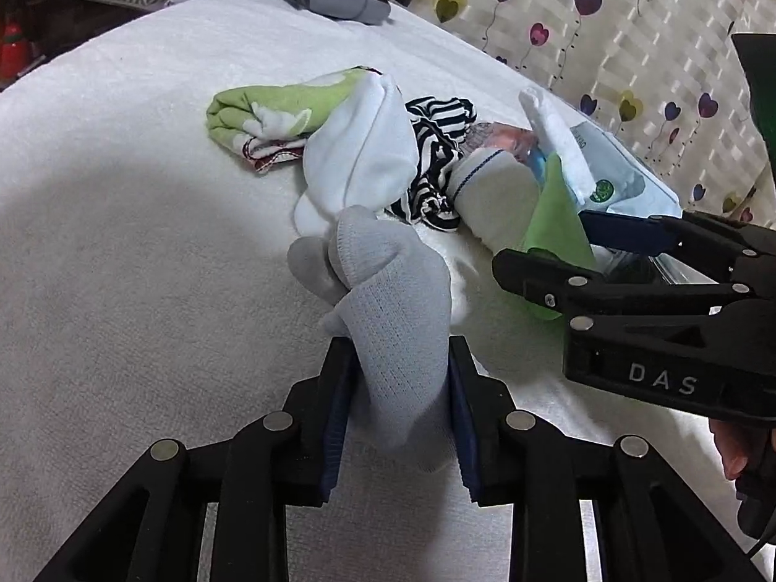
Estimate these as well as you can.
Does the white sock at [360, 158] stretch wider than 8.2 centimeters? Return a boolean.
False
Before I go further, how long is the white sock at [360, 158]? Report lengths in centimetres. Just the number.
7.1
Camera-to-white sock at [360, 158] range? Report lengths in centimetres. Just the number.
15.2
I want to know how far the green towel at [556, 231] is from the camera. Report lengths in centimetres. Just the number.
16.8
